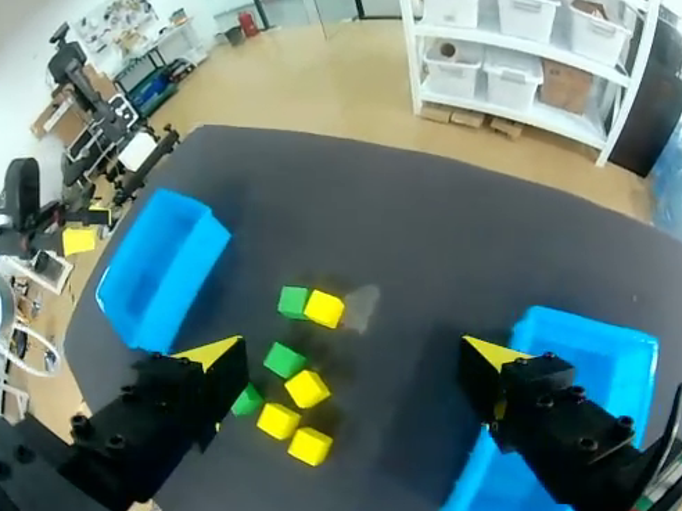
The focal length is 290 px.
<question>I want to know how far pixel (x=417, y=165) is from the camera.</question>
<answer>The image puts pixel (x=417, y=165) at a depth of 40.1 centimetres.</answer>
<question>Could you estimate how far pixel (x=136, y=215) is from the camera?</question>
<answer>Relative to the camera, pixel (x=136, y=215) sits at a depth of 53.8 centimetres.</answer>
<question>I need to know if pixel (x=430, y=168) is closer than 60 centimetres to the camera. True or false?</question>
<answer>True</answer>
